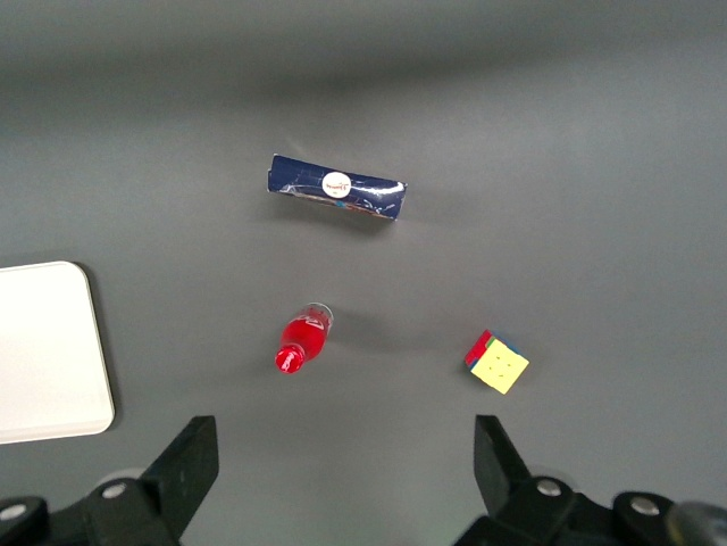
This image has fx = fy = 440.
Prompt: If the bottle stays perfectly still, does the gripper have to move to the right to line up with it? Write 1 for yes and 0 for no.
Response: 0

Prompt: Is the hand placed to the right of the red cap at pixel <291, 357>? Write 1 for yes and 0 for no.
Response: 1

